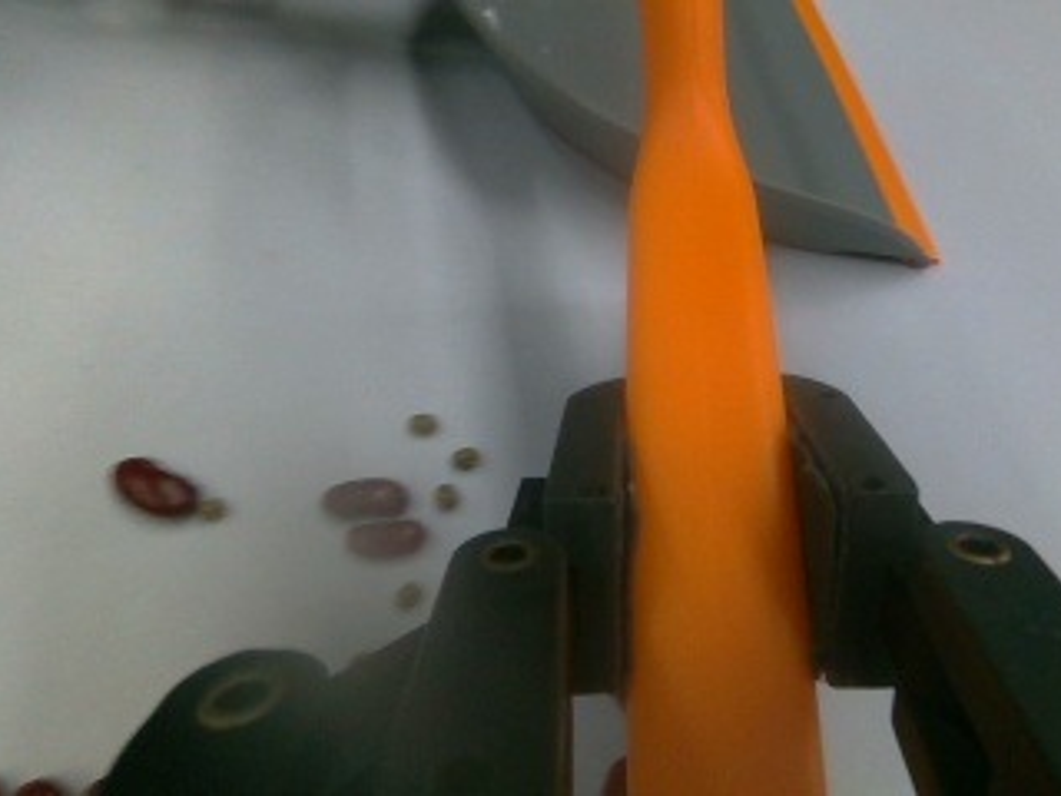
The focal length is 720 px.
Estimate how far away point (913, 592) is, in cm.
6.9
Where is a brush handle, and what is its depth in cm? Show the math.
Location: (701, 333)
Edge pixels: (628, 398), (784, 398)
Span in the image = 784 - 628 = 156 px
Physical span ≈ 2.0 cm
Distance = focal length * physical span / span in the image = 720 * 2.0 / 156 = 9.2 cm
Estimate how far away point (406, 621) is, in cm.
13.5
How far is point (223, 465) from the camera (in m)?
0.142
